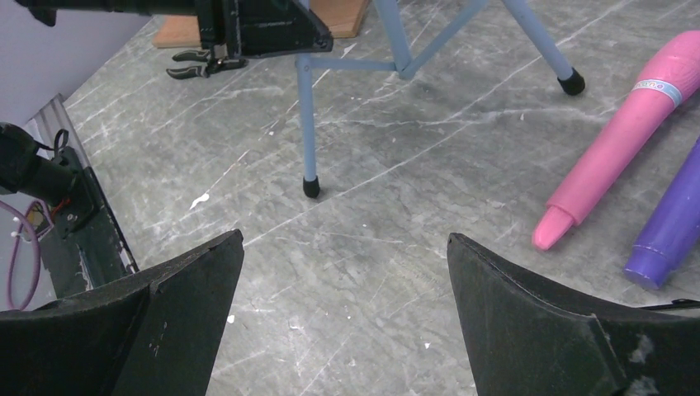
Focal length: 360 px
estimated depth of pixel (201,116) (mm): 564
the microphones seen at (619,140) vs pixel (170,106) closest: microphones seen at (619,140)
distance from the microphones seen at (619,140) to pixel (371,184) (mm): 234
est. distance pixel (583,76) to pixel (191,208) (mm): 500
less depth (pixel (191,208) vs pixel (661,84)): pixel (661,84)
